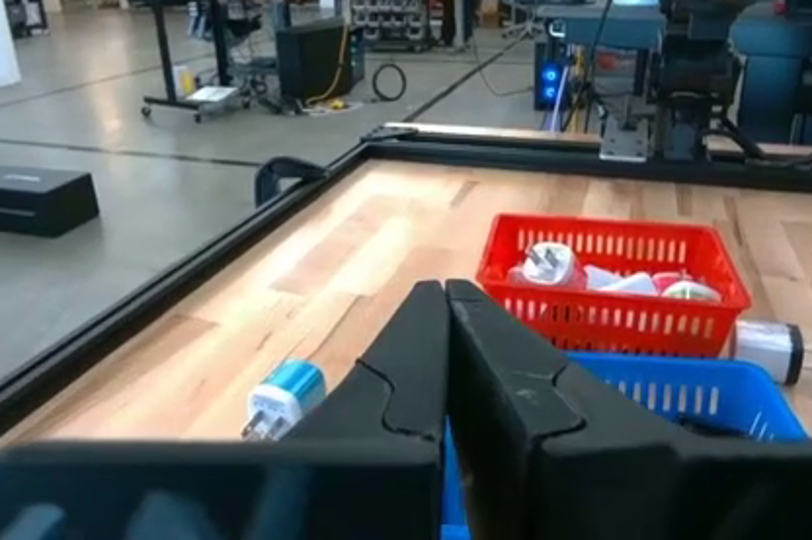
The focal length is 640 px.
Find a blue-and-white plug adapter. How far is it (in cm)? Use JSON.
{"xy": [284, 400], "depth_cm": 33.1}
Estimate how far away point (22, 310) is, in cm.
212.1
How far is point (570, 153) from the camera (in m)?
0.747
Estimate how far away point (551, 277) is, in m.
0.388
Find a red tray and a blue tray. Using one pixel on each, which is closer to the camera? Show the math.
Red tray: pixel (600, 322), depth ≈ 36.4 cm
Blue tray: pixel (717, 390), depth ≈ 29.5 cm
Depths: 29.5 < 36.4
Closer: blue tray
